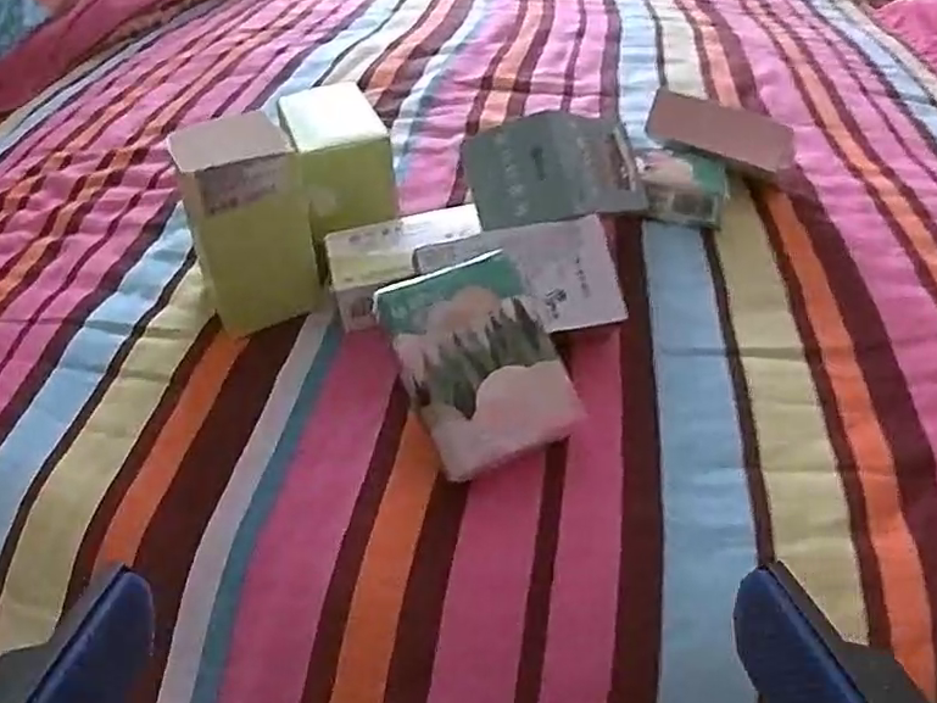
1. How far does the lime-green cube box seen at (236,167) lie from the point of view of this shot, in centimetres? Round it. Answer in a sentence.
From where the picture was taken, the lime-green cube box seen at (236,167) is about 28 cm away.
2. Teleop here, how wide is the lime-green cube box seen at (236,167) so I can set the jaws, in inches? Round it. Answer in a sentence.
The width of the lime-green cube box seen at (236,167) is 2 in.
